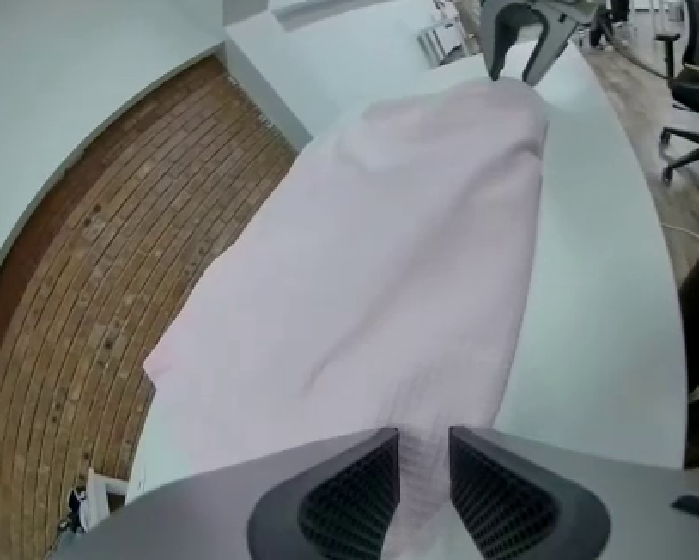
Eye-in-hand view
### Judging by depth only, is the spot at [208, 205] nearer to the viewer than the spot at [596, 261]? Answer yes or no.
No.

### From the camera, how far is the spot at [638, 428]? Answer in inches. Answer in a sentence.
I'd estimate 1.9 in.

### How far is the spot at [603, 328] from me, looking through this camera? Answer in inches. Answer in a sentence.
That's 3.0 in.

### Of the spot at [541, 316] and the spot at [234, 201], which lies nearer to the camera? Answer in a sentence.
The spot at [541, 316] is closest.

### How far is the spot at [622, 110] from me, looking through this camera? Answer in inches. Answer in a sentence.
It's 37.6 in away.

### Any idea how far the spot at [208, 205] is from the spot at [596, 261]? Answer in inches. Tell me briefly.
About 62.7 in, straight-line.

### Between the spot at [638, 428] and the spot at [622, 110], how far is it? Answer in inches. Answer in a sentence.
I get 87.8 in.

